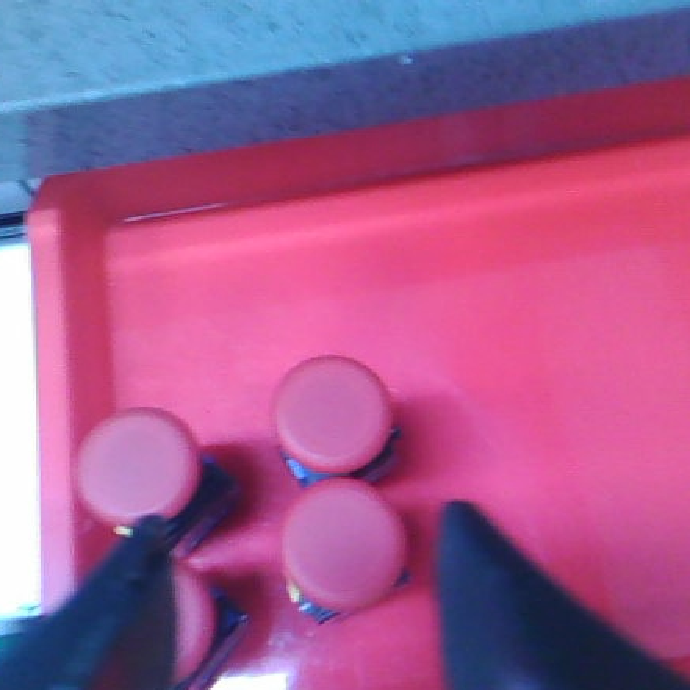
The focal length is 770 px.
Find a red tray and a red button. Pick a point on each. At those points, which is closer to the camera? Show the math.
Red tray: at (573, 305), depth ≈ 32.4 cm
Red button: at (343, 535), depth ≈ 22.4 cm
Compare the depths: 22.4 < 32.4
Closer: red button
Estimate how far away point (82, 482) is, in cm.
23.3
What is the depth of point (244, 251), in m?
0.341
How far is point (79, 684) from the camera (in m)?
0.071
